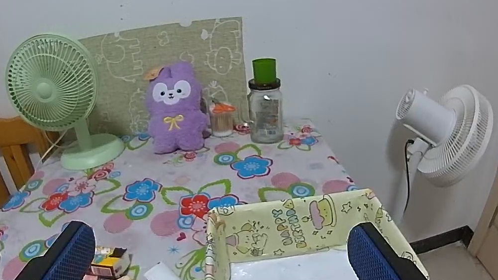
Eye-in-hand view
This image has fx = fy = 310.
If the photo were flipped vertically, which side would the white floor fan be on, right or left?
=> right
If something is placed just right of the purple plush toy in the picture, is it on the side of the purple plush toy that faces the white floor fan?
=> yes
